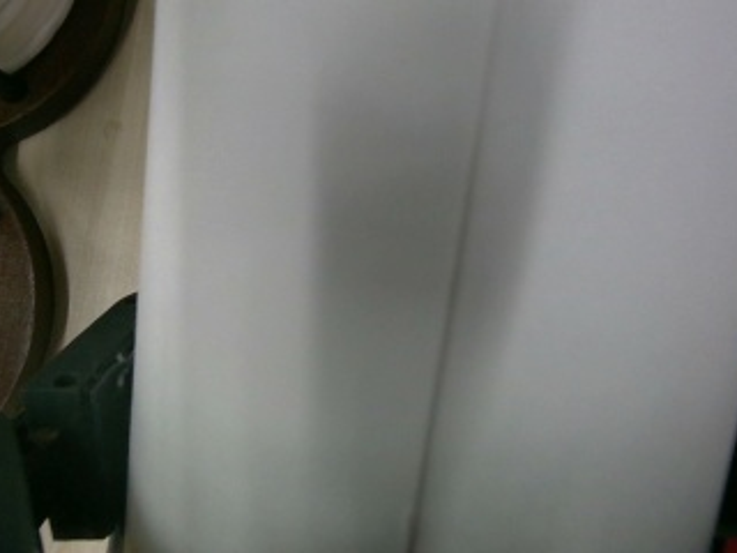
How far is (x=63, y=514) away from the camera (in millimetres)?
66

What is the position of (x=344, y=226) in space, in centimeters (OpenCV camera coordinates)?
(-0.3, -0.6, 5.6)

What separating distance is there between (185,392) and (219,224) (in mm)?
21

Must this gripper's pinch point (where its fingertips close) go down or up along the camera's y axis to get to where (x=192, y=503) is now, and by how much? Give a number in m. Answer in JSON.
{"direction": "down", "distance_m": 0.021}

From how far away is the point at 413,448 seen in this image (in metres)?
0.061

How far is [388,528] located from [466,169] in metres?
0.044

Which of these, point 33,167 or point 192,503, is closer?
point 192,503

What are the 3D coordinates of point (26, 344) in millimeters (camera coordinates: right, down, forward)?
(-97, 19, 134)

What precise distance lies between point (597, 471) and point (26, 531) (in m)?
0.060

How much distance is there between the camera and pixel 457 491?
60 millimetres

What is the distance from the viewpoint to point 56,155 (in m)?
0.148

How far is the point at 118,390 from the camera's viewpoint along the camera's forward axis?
2.70 inches

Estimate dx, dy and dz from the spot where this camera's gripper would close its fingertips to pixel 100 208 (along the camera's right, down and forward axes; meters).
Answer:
(-0.084, -0.029, 0.035)

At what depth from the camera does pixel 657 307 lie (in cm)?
5.5

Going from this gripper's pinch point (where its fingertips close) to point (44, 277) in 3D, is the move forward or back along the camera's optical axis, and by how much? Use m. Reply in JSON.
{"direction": "forward", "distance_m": 0.027}

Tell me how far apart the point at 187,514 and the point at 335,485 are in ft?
0.063

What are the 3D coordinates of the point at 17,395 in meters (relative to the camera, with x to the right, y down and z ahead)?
(-0.101, 0.034, 0.135)

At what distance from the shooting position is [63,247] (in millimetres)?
147

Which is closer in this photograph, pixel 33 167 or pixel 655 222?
pixel 655 222

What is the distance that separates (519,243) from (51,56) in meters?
0.150

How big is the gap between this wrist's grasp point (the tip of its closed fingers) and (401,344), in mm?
55

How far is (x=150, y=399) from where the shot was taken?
0.061 metres

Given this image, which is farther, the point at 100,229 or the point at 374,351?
the point at 100,229

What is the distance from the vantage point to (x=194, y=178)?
56 millimetres
